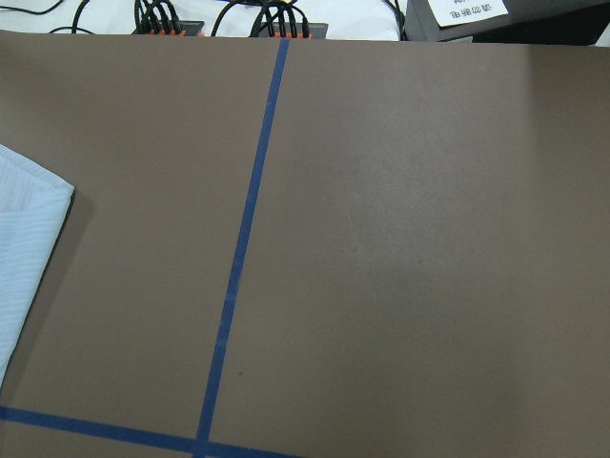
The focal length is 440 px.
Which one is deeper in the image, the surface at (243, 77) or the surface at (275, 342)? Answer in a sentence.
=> The surface at (243, 77) is farther.
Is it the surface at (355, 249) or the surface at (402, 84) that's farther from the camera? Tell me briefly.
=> The surface at (402, 84), I'd say.
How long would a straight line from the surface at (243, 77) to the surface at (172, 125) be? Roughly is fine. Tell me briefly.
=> Around 9 cm, point to point.
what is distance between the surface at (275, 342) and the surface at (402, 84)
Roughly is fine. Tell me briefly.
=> 28 cm
